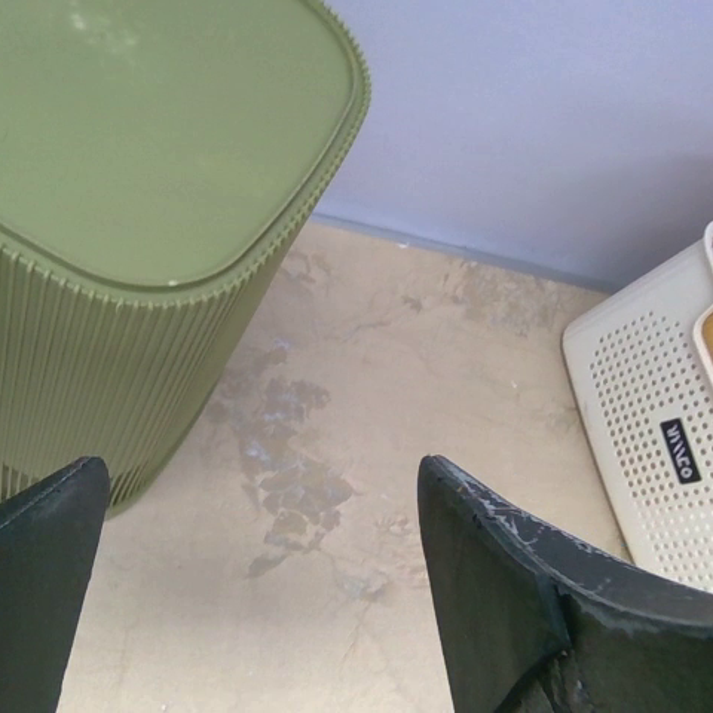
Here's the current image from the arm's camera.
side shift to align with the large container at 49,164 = 0.073 m to the left
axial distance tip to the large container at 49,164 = 0.106 m
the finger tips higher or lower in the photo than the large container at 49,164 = lower
